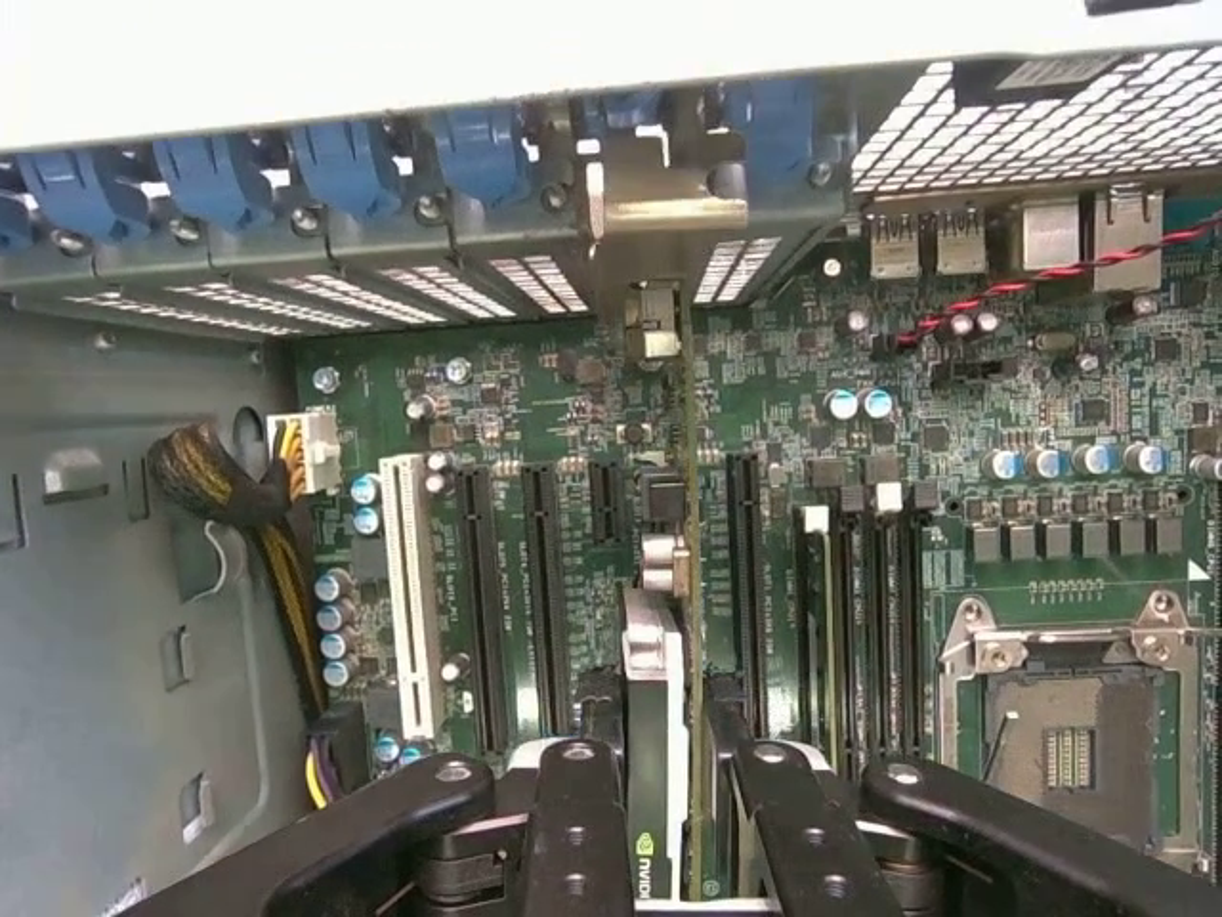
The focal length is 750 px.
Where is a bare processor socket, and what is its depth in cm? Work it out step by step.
Pixel: (1070, 736)
Edges: (996, 756), (1153, 758)
Span in pixels = √((1153 - 996)² + (758 - 756)²) = 157 px
True span ≈ 4.7 cm
Distance = focal length × true span / span in pixels = 750 × 4.7 / 157 = 22.5 cm
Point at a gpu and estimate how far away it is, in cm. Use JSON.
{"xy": [655, 669], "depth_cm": 13.7}
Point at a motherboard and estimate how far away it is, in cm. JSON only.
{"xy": [953, 459], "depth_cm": 22.2}
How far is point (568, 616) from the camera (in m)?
0.233
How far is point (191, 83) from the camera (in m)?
0.077
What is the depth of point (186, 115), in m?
0.077
